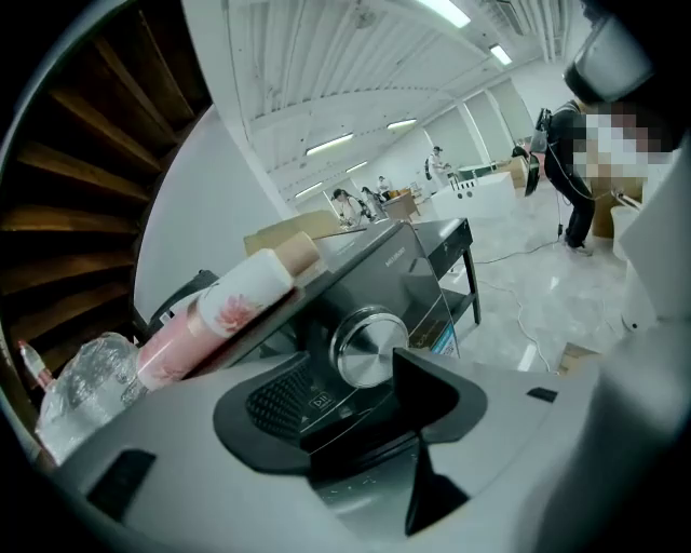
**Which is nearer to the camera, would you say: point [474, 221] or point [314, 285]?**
Point [314, 285].

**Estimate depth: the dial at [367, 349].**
11.8 cm.

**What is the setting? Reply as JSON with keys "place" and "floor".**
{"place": "large indoor workspace", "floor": "shiny, pale"}

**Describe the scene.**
A wide-angle gripper camera looks at a dark appliance with a round silver knob, with a pink and white floral bottle beside it. Behind them is a bright white room where several people are standing or working near tables. Dark wooden stairs rise on the left.

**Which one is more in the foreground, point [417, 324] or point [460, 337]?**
Point [417, 324].

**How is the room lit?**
Brightly, by ceiling lights

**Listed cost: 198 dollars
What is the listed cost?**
198 dollars

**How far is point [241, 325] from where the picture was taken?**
12.4 cm.

